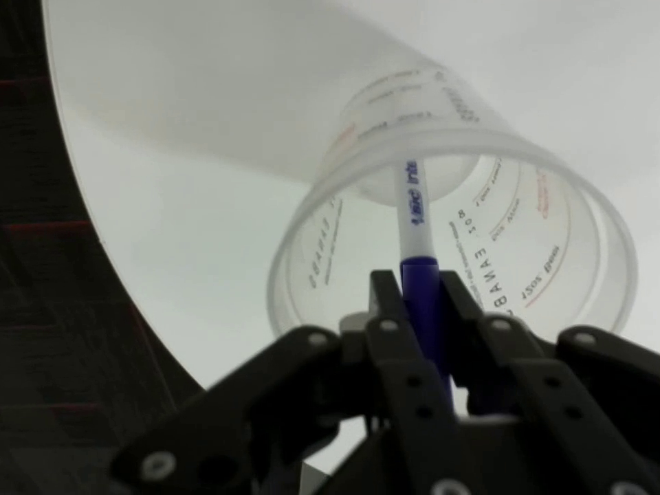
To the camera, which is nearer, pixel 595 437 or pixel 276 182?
pixel 595 437

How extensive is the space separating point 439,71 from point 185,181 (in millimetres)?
115

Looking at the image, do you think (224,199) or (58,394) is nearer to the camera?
(224,199)

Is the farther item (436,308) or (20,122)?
(20,122)

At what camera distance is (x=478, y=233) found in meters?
0.231

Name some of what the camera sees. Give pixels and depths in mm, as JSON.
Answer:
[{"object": "marker", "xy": [421, 278], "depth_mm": 155}]

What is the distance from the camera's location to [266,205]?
0.232 m

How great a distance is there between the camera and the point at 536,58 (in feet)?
0.662

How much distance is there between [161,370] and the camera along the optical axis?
4.195 feet

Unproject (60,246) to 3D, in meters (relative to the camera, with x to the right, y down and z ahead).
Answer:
(-0.574, -0.002, 1.064)

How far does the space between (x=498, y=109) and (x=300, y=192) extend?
0.092 metres

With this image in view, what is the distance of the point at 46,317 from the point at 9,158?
16.51 inches

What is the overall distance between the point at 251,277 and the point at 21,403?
145.9 centimetres

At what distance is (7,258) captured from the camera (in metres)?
1.091

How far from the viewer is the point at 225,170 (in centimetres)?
22.0

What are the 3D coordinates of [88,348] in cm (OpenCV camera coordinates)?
(-60.1, 25.3, 124.4)

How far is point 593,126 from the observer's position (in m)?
0.218

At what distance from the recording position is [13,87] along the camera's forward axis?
87.3 cm
